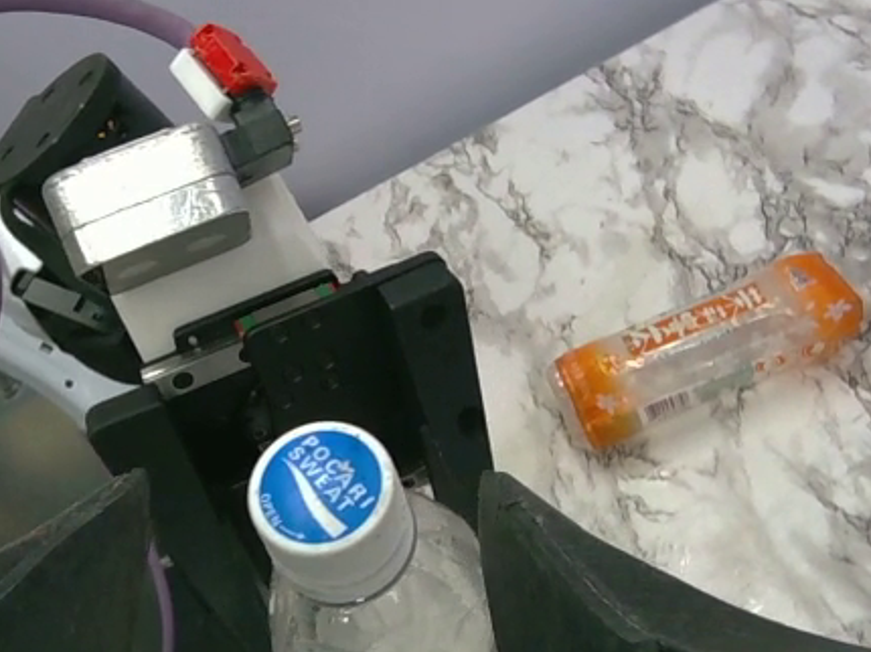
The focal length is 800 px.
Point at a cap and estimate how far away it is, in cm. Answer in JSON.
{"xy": [325, 493], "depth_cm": 15.4}
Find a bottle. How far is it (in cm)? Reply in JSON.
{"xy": [626, 381], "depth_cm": 48.2}
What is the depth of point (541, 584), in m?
0.097
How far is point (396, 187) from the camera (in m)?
0.760
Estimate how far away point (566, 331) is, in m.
0.590
